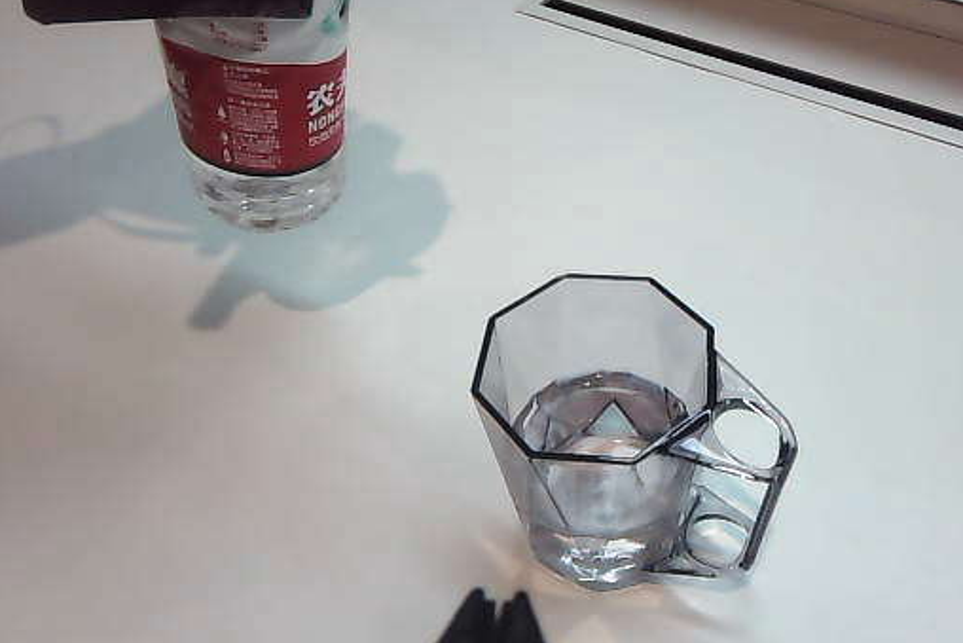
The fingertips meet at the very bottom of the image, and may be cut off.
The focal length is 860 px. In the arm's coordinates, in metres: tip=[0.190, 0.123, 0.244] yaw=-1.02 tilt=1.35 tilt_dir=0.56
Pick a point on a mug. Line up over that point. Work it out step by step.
Mug: at (603, 389)
Spot straight below the gripper: below the picture
Error right in the picture ≈ 0.009 m
Error up in the picture ≈ 0.169 m
Picture right, in the arm's axes = (cos(yaw), sin(yaw)) = (cos(-1.02), sin(-1.02)) = (0.523, -0.852)
Picture up, in the arm's axes = (-sin(yaw), cos(yaw)) = (0.852, 0.523)
Move = error right * picture right + error up * picture up = 0.009 * (0.523, -0.852) + 0.169 * (0.852, 0.523) = (0.149, 0.081) m
Goal = tip + move = (0.190, 0.123) + (0.149, 0.081) = (0.339, 0.204) m
Length of the move = sqrt(0.149^2 + 0.081^2) = 0.170 m
Already lined up (within 0.02 m)? 0.170 >= 0.02, so no
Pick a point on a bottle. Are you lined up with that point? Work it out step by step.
Bottle: at (254, 82)
Spot straight below the gripper: below the picture
Error right in the picture ≈ -0.116 m
Error up in the picture ≈ 0.229 m
Picture right, in the arm's axes = (cos(yaw), sin(yaw)) = (cos(-1.02), sin(-1.02)) = (0.523, -0.852)
Picture up, in the arm's axes = (-sin(yaw), cos(yaw)) = (0.852, 0.523)
Move = error right * picture right + error up * picture up = -0.116 * (0.523, -0.852) + 0.229 * (0.852, 0.523) = (0.134, 0.219) m
Goal = tip + move = (0.190, 0.123) + (0.134, 0.219) = (0.324, 0.342) m
Length of the move = sqrt(0.134^2 + 0.219^2) = 0.257 m
Lined up (within 0.02 m)? 0.257 >= 0.02, so no
